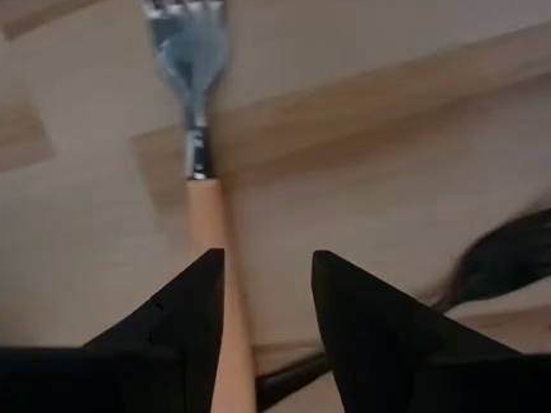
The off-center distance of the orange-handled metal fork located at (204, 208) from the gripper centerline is 22 mm left.
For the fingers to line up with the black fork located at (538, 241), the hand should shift 89 mm right.
